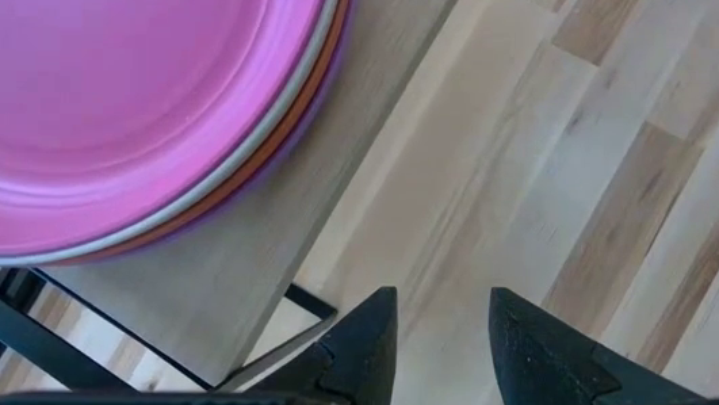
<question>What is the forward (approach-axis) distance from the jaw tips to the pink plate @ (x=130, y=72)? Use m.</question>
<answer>0.052 metres.</answer>
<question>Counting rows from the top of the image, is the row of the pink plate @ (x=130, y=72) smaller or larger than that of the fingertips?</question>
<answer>Smaller.</answer>
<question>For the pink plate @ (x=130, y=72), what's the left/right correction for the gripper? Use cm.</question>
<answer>Left: 10.0 centimetres.</answer>
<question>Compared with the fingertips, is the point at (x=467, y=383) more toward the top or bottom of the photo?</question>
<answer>Bottom.</answer>
